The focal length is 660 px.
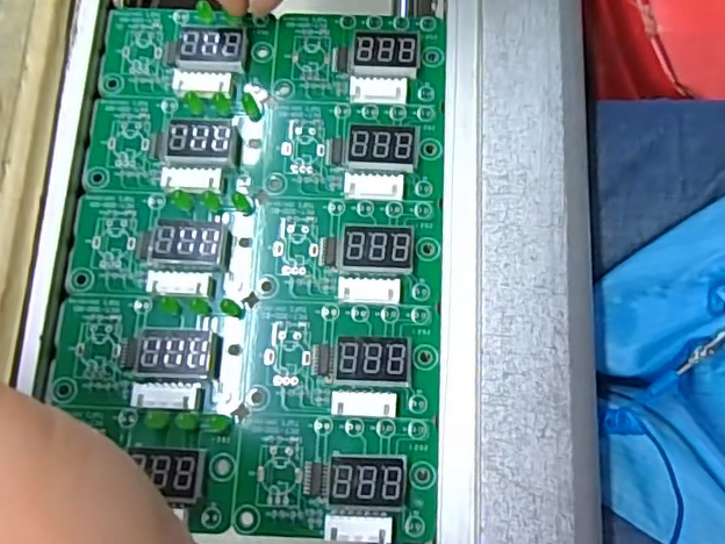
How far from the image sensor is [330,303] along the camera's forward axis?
219 mm

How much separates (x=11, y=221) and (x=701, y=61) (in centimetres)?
56.6

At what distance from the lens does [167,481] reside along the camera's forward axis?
0.199 m

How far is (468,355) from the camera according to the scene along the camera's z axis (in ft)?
0.667

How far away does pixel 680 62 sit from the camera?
56.6 centimetres

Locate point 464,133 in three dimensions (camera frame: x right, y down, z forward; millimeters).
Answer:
(35, -47, 224)

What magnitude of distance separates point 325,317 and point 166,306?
2.10 inches

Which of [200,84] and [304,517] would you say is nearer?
[304,517]

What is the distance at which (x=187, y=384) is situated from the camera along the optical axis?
0.209 meters

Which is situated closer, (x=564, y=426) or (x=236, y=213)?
(x=564, y=426)

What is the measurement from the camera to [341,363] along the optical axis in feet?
0.679

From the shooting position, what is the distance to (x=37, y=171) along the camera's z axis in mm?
224

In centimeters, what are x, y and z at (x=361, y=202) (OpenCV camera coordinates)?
(0.0, -2.4, 22.7)

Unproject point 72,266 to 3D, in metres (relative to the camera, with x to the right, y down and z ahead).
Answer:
(-0.098, -0.002, 0.226)

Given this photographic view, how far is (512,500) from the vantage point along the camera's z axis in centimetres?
19.1

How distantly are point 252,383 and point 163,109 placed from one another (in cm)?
10.4

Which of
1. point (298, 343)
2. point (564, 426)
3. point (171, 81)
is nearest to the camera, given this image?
point (564, 426)

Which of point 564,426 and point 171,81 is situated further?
point 171,81

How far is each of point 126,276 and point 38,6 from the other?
0.102 metres

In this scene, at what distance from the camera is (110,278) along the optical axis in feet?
0.737

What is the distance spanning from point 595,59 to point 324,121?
0.521 metres

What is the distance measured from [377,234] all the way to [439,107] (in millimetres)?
55

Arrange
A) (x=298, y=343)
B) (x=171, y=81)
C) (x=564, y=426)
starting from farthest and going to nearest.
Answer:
(x=171, y=81) → (x=298, y=343) → (x=564, y=426)
